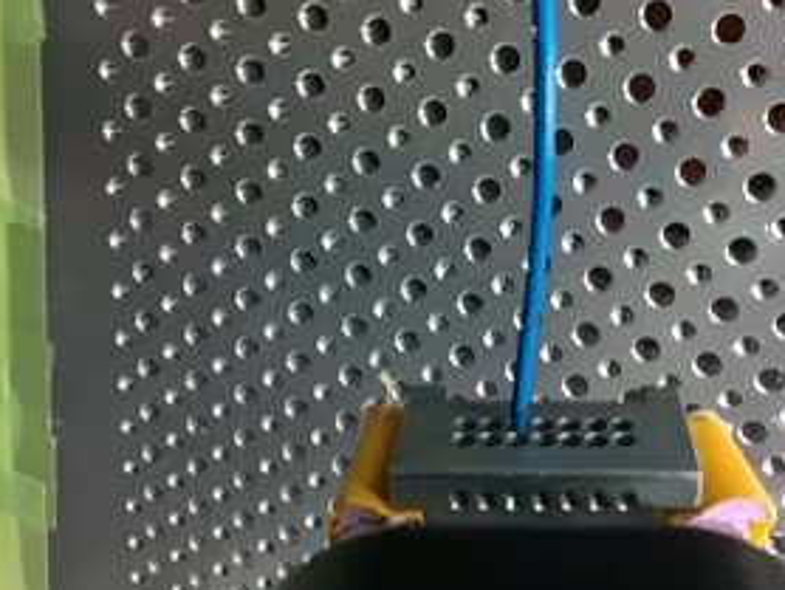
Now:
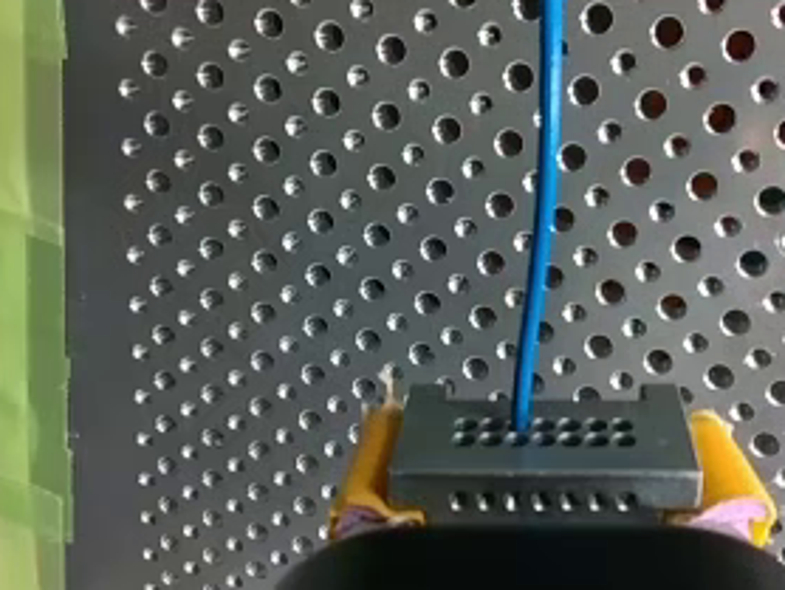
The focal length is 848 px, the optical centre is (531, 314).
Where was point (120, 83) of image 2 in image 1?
[100, 64]
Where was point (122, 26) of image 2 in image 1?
[101, 6]
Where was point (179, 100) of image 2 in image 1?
[160, 82]
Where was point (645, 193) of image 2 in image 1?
[633, 178]
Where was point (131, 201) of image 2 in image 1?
[112, 186]
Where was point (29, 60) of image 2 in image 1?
[7, 41]
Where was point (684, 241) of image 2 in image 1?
[673, 227]
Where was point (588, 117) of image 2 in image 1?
[576, 100]
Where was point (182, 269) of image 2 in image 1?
[164, 254]
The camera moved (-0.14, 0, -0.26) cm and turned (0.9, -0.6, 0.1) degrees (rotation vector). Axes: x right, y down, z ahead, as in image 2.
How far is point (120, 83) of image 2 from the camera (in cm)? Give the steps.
In image 1: (100, 64)
Lens distortion: small
With the camera's turn undone = (100, 64) rotated by (-0.9, 0.6, -0.1) degrees = (113, 80)
Parallax in x = 113 − 120 = -7 px, too small to triangulate
Depth ≈ 28.4 cm
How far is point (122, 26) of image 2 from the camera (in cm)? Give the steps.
In image 1: (101, 6)
Lens distortion: small
With the camera's turn undone = (101, 6) rotated by (-0.9, 0.6, -0.1) degrees = (114, 23)
Parallax in x = 114 − 122 = -8 px, too small to triangulate
Depth ≈ 27.6 cm
